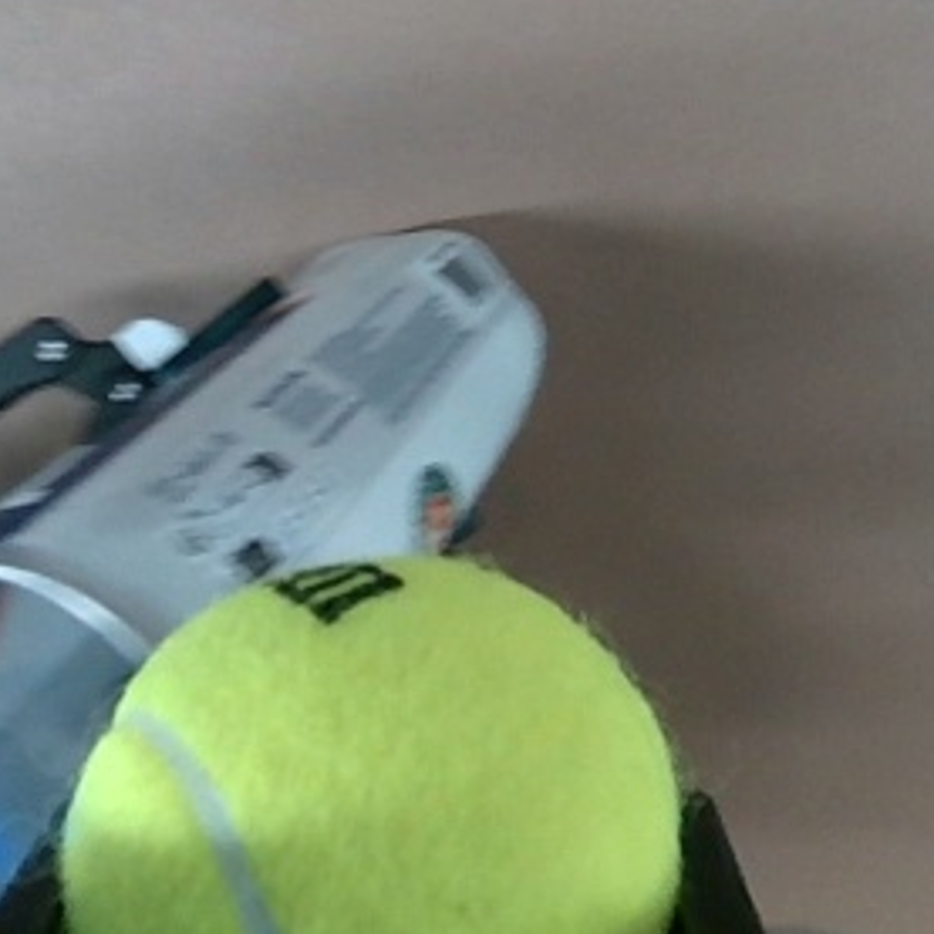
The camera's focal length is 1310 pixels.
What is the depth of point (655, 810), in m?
0.13
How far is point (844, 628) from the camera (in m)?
0.39
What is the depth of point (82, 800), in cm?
13.2
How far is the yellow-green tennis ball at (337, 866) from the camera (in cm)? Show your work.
Physical span ≈ 6.1 cm
Edge pixels: (62, 866), (679, 866)
Span in pixels = 679 - 62 = 617 px
Distance from the camera = focal length × physical span / span in pixels = 1310 × 6.1 / 617 = 13.0 cm
